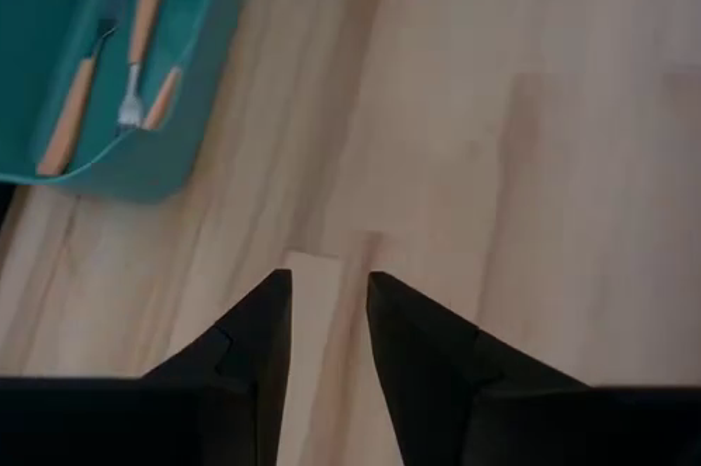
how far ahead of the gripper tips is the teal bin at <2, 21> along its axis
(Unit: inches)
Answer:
Approx. 11.2 inches.
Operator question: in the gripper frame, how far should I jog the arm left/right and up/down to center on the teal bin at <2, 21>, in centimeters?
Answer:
The gripper should go 24.0 centimeters to the left and 8.0 centimeters up.
